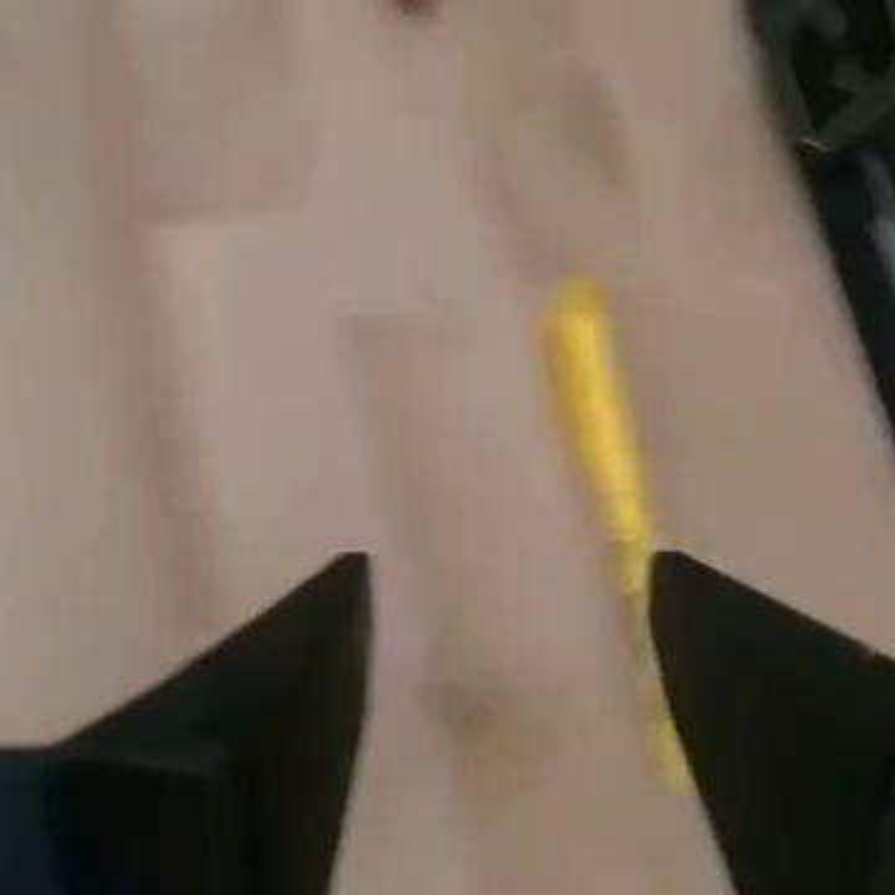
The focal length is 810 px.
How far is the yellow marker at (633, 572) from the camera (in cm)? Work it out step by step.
Real span ≈ 14.3 cm
Edge pixels: (564, 283), (687, 793)
Apparent span = sqrt((687 - 564)^2 + (793 - 283)^2) = 525 px
Depth = focal length * real span / apparent span = 810 * 14.3 / 525 = 22.1 cm
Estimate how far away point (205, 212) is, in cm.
22.2
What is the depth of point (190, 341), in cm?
21.3
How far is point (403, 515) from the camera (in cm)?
21.2
